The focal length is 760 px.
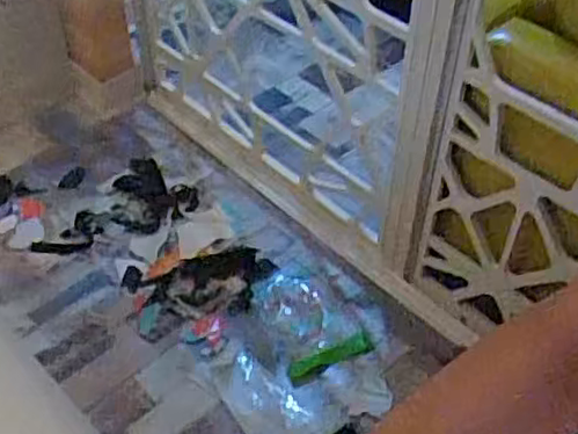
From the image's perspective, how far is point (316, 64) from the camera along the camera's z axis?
2083 millimetres

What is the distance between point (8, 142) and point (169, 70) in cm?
48.0

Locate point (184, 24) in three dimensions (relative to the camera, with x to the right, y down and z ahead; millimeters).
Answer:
(-301, -553, 2168)

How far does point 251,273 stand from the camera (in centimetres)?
173.2

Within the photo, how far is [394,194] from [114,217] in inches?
26.75

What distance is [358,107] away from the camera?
2185 millimetres

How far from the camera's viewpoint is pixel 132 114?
2101mm

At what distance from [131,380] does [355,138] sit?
86.7 centimetres

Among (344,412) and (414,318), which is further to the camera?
(414,318)

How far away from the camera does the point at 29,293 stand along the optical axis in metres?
1.645

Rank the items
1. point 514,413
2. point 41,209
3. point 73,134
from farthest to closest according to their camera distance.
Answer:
point 73,134 > point 41,209 > point 514,413

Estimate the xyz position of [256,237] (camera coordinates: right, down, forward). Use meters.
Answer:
(-0.078, 0.048, 1.802)

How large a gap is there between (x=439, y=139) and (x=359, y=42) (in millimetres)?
234

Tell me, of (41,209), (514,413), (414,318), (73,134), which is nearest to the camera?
(514,413)

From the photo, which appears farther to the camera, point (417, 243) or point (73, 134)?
point (73, 134)

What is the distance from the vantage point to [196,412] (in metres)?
1.467

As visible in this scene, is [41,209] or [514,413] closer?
[514,413]

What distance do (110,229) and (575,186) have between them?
1071mm

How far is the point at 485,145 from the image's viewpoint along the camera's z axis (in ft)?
4.339

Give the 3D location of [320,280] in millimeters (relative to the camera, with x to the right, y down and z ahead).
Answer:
(71, 143, 1716)

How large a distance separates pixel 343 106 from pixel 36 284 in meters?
1.015

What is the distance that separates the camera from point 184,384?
1.516 metres

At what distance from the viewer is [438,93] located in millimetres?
1390
